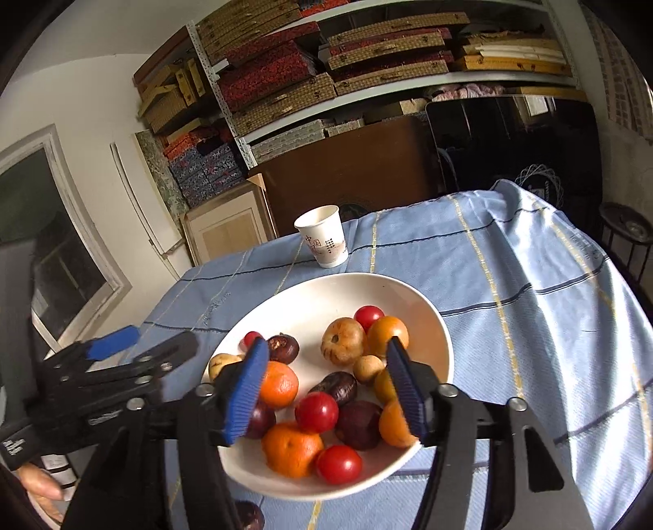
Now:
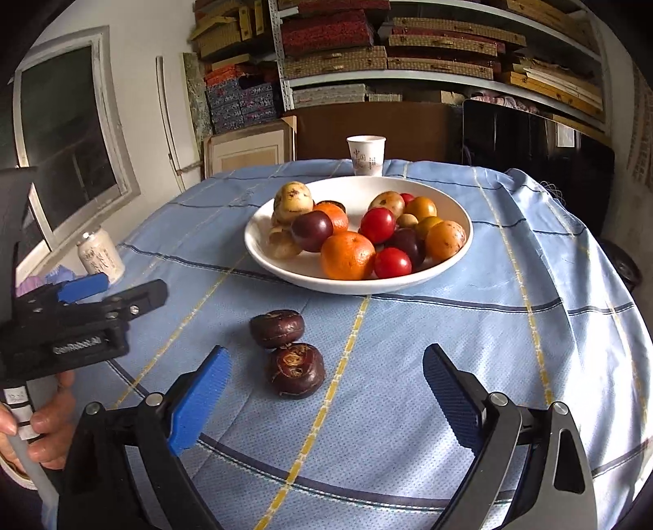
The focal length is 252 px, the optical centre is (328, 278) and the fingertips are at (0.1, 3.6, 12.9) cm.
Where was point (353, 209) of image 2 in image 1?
[311, 336]
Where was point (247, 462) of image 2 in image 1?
out of view
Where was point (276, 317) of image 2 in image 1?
[237, 518]
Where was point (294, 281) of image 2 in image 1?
[244, 482]
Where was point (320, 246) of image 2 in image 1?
[261, 439]
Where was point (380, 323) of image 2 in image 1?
[339, 511]
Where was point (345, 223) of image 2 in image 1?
[292, 383]
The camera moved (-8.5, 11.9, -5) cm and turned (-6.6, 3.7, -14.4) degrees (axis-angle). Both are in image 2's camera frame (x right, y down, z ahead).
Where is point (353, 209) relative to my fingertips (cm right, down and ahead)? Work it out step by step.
In image 1: (311, 336)
Lens distortion: small
With the camera's turn undone = (311, 336) rotated by (6.6, -3.7, 14.4) degrees = (285, 299)
Disparity in y = 299 − 209 = 90 px
Pixels from centre = 299 − 278 = 21 px
Depth = (focal length × move down − pixels from centre × move ahead) / disparity = (252 × 11.9 − 21 × (-5)) / 90 = (2998.8 − (-105)) / 90 = 3103.8 / 90 = 34.5 cm
Right of the camera ≈ 3.5 cm
Down from the camera ≈ -9.7 cm
From the fingertips = (right, down, depth) − fingertips = (3.5, -9.7, 34.5) − (0.1, 3.6, 12.9) = (3.4, -13.3, 21.6) cm
Between the fingers? no
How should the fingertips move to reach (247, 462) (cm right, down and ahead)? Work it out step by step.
In image 1: out of view, so can't triangulate
Depth by eye ≈ 11.9 cm
Right of the camera ≈ -5.0 cm
Down from the camera ≈ 11.4 cm
From the fingertips = (right, down, depth) − fingertips = (-5.0, 11.4, 11.9) − (0.1, 3.6, 12.9) = (-5.1, 7.8, -1.0) cm
Between the fingers? no
